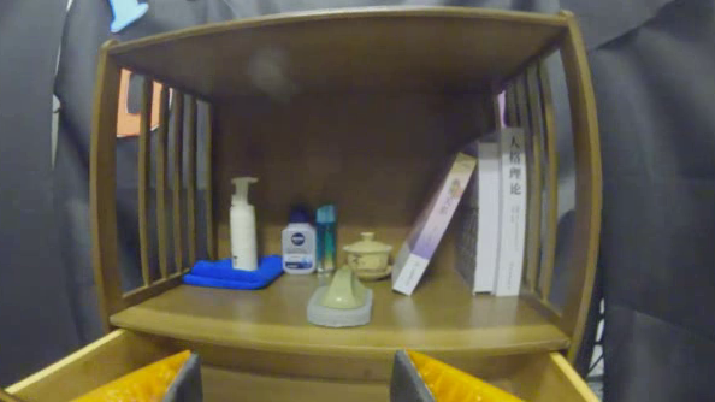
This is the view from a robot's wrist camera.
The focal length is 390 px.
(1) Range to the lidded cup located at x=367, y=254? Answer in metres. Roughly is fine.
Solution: The lidded cup located at x=367, y=254 sits about 0.64 metres away.
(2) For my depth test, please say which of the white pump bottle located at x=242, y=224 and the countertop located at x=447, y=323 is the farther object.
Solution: The more distant is the white pump bottle.
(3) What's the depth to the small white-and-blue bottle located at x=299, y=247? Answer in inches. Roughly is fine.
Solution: I'd estimate 27 inches.
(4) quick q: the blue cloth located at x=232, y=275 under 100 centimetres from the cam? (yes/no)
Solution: yes
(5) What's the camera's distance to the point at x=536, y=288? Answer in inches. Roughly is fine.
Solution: About 19 inches from the camera.
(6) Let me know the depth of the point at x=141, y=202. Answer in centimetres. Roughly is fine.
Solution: 48 centimetres from the camera.
